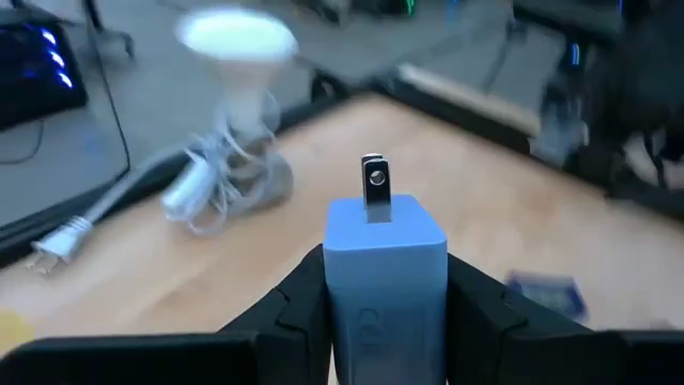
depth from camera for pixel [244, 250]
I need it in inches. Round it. 13
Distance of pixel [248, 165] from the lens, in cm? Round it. 34
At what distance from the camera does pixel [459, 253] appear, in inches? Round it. 14
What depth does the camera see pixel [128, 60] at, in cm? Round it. 254
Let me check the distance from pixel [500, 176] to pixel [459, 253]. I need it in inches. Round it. 7
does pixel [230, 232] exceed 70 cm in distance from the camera nope
